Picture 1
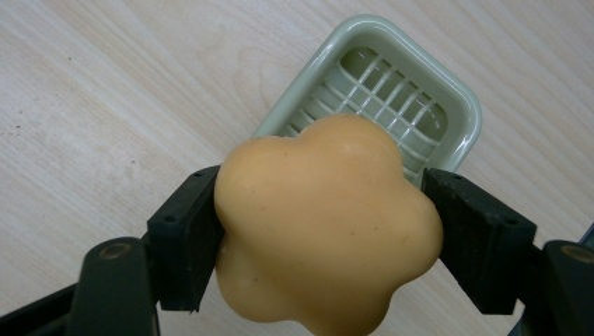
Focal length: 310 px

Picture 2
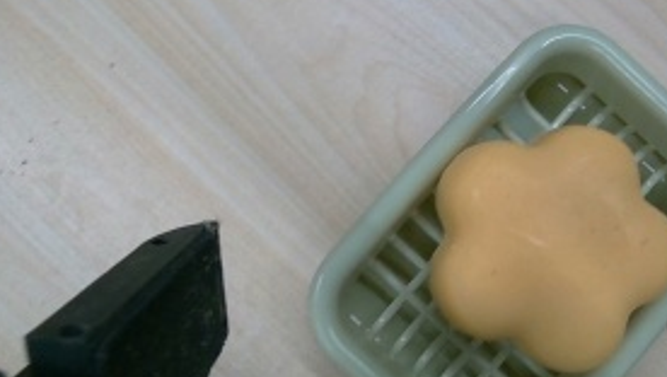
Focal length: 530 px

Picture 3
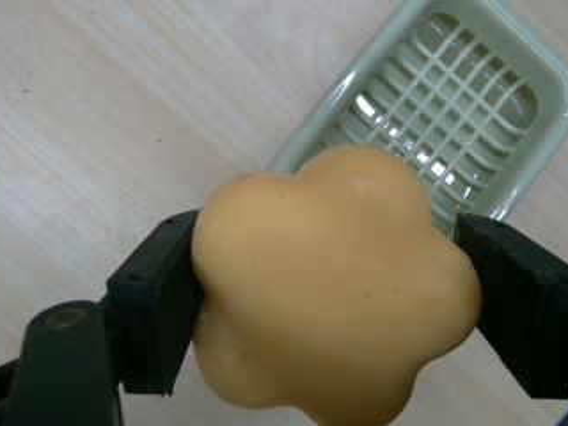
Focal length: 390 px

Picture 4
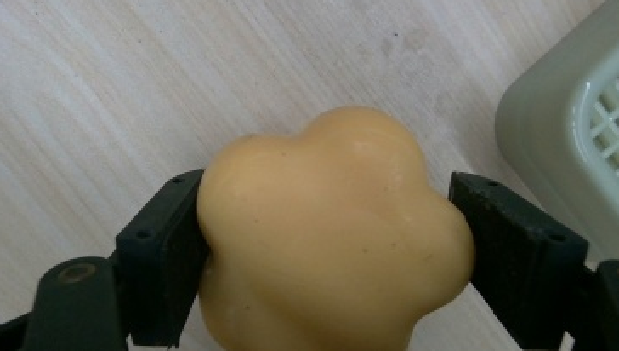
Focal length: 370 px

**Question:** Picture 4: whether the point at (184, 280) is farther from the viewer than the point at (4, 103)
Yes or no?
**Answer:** No

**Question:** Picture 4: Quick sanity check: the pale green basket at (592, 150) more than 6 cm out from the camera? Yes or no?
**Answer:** Yes

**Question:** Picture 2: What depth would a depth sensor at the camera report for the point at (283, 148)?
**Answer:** 18.2 cm

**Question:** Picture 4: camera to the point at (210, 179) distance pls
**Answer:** 7.7 cm

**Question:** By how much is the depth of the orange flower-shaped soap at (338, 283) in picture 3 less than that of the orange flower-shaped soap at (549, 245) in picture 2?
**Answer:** 4.9 cm

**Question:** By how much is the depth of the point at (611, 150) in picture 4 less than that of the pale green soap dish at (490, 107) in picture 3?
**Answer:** 3.8 cm

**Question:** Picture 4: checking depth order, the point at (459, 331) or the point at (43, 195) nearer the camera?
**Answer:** The point at (43, 195)

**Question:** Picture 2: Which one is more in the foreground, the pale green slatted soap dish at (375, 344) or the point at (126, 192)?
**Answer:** The pale green slatted soap dish at (375, 344)

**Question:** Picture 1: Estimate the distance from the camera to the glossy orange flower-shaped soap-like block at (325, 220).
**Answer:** 7.3 cm

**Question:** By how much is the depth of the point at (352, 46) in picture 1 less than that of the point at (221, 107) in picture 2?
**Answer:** 3.9 cm

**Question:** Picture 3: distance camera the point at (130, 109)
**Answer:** 16.8 cm

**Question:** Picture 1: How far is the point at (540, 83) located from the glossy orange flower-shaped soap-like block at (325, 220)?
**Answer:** 18.9 cm

